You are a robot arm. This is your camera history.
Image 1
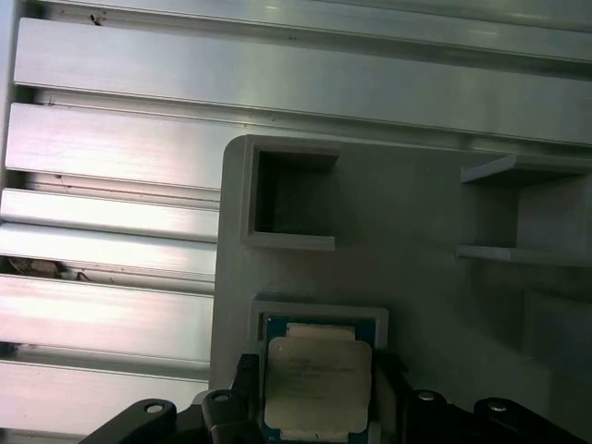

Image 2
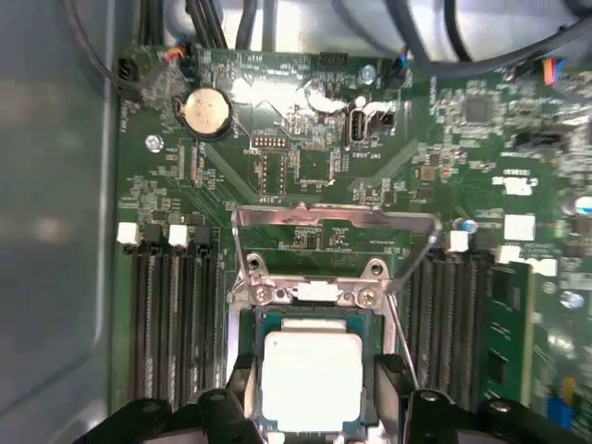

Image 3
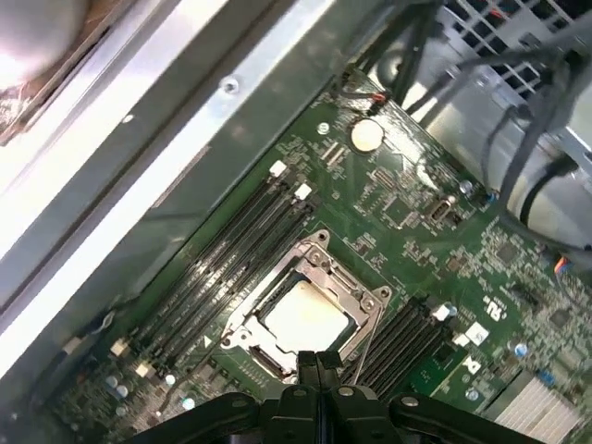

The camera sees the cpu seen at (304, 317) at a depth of 24 cm.
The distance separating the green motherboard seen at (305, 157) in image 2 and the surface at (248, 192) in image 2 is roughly 3 cm.
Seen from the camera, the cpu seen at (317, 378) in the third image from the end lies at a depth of 15 cm.
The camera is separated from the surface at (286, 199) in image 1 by 16 cm.
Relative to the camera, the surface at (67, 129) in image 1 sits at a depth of 17 cm.
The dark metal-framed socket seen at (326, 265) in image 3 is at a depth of 24 cm.
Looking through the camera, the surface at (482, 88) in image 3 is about 25 cm away.
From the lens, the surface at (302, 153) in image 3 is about 24 cm away.
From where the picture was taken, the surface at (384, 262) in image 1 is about 16 cm away.
